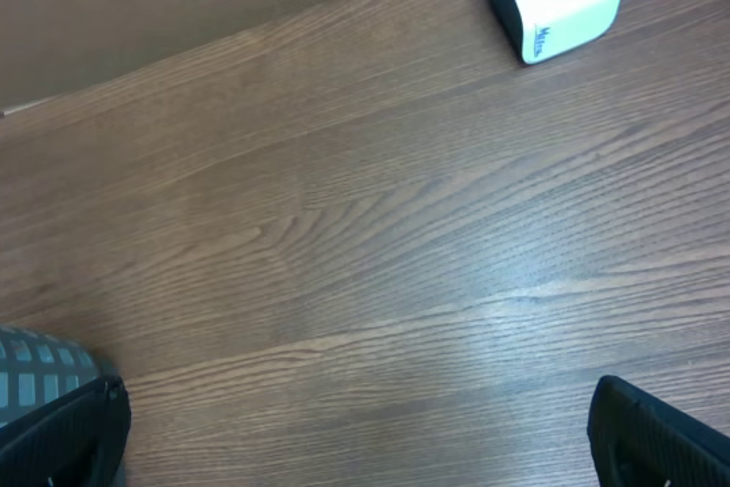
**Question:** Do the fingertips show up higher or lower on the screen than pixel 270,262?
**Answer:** Lower

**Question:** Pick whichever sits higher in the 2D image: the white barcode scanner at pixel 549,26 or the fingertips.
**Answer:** The white barcode scanner at pixel 549,26

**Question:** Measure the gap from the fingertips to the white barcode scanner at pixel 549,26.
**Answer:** Approximately 413 millimetres

